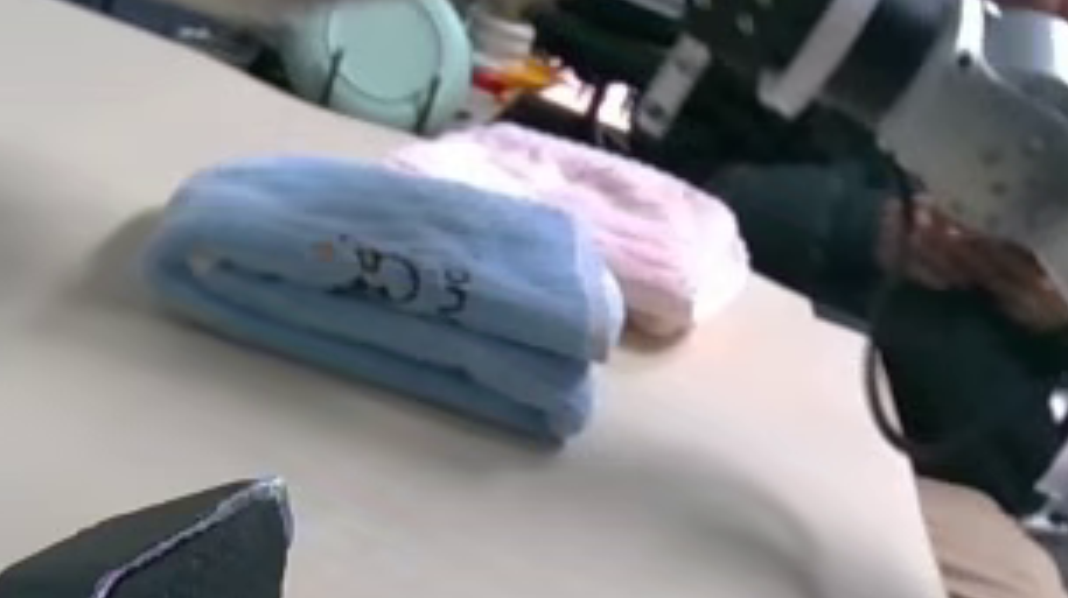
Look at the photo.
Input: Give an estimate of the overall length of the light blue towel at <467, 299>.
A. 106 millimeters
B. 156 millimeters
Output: B. 156 millimeters
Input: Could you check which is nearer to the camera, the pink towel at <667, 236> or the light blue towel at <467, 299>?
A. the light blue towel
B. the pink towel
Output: A. the light blue towel
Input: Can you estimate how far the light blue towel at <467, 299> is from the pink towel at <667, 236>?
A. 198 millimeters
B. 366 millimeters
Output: A. 198 millimeters
